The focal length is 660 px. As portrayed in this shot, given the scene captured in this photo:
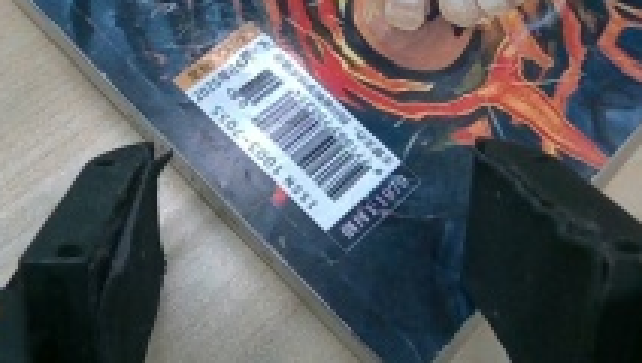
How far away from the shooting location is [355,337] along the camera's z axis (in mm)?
110

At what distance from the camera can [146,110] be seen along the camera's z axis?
0.393ft

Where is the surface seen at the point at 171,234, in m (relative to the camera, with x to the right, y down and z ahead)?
(-0.028, 0.010, 0.119)

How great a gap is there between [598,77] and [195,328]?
95mm

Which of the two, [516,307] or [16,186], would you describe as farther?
[16,186]

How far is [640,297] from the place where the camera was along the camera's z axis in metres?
0.069

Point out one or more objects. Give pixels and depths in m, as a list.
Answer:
- white barcode label [310, 143]: 0.122 m

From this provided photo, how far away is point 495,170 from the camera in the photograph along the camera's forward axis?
0.295ft

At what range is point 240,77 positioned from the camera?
0.411 feet

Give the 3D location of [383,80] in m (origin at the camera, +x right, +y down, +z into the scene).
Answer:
(0.012, -0.020, 0.131)

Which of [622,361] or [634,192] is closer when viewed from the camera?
[622,361]

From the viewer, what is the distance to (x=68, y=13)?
12.6cm

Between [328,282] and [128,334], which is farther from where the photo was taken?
[328,282]

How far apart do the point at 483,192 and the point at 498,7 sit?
6.5cm

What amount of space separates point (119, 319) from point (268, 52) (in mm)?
70

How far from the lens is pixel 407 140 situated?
0.413 feet

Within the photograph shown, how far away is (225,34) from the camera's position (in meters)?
0.129
